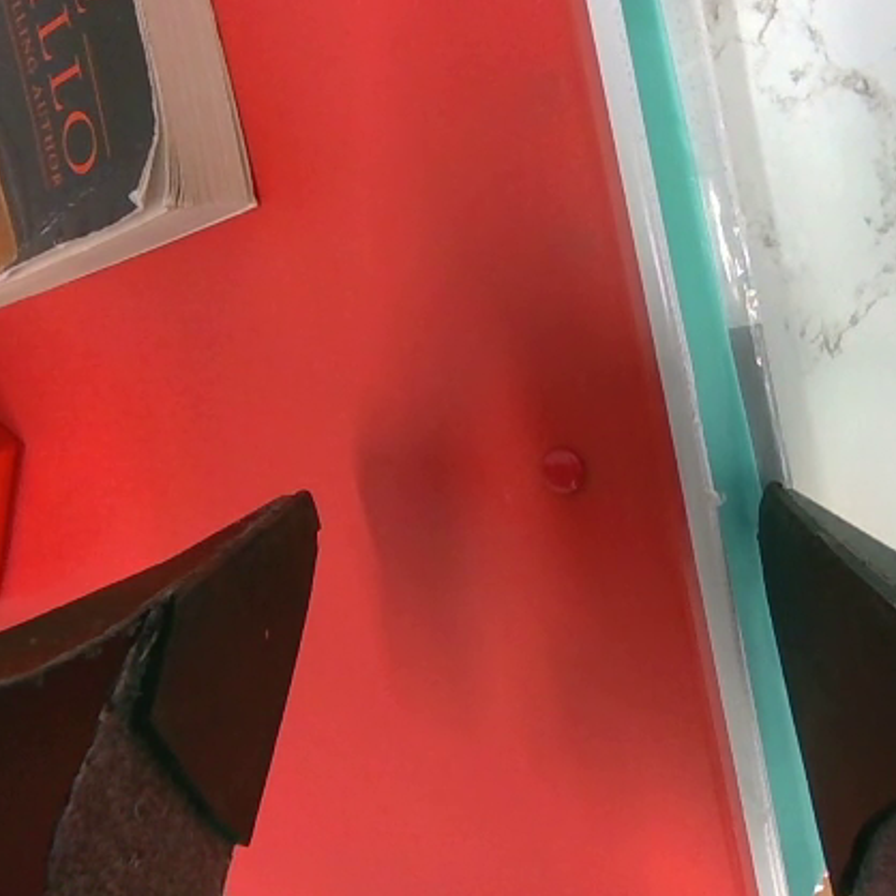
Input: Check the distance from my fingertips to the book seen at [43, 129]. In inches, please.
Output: Approx. 5.0 in
